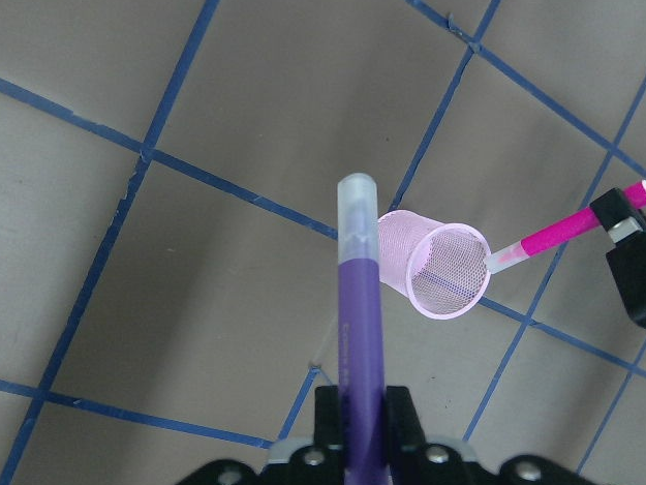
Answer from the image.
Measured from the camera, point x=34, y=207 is 397 millimeters away.
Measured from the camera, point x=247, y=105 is 435 millimeters away.
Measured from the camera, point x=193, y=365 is 474 millimeters away.
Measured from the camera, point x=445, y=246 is 488 millimeters away.
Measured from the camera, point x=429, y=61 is 485 millimeters away.
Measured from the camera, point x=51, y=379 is 432 millimeters away.
